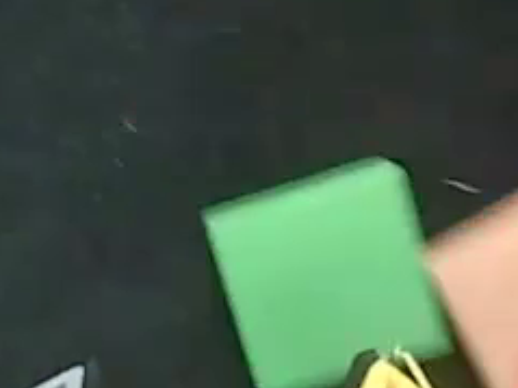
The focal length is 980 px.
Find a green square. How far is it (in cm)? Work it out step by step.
Position in the image: (317, 256)
Edges: (229, 309), (420, 252)
Size in pixels = √((420 - 229)² + (309 - 252)²) = 199 px
Real size ≈ 3.4 cm
Depth = focal length · real size / size in pixels = 980 · 3.4 / 199 = 16.7 cm
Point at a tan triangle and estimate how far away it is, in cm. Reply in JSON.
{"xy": [501, 267], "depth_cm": 17.1}
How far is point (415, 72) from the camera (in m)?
0.168
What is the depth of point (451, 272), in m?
0.171
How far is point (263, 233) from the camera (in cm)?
16.8
